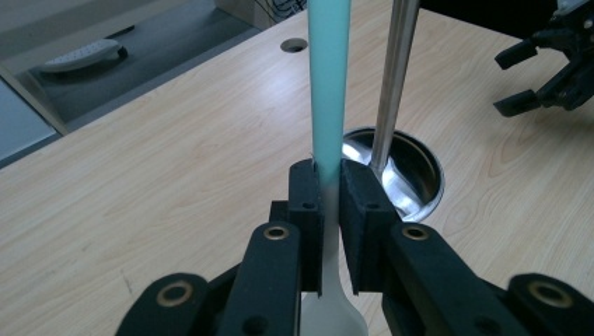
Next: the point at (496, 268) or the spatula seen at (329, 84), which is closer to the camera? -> The spatula seen at (329, 84) is closer.
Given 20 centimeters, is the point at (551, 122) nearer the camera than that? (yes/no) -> No
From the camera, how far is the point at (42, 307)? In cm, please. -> Somewhere near 29.6 centimeters.
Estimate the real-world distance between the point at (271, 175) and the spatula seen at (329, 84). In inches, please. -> approx 11.4 inches
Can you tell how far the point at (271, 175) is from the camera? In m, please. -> The point at (271, 175) sits about 0.369 meters away.
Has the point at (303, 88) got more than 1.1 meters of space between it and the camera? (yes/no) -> No
